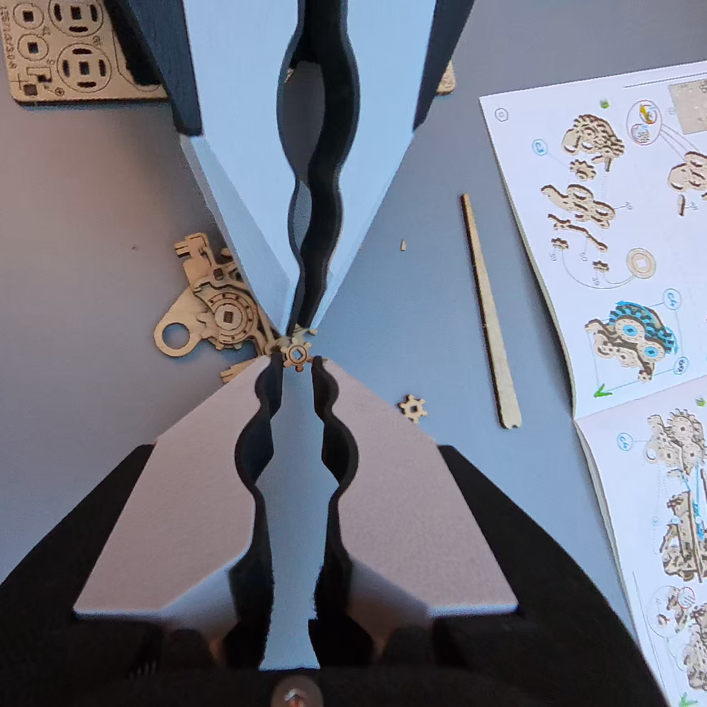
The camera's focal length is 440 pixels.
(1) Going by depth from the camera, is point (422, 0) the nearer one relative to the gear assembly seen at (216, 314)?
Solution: yes
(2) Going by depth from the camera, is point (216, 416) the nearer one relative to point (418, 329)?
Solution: yes
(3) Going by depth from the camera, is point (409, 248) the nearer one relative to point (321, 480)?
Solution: no
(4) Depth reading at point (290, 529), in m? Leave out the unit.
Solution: 0.165
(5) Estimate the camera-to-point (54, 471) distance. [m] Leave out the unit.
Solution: 0.143
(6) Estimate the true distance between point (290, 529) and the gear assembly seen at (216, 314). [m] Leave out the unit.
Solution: 0.088
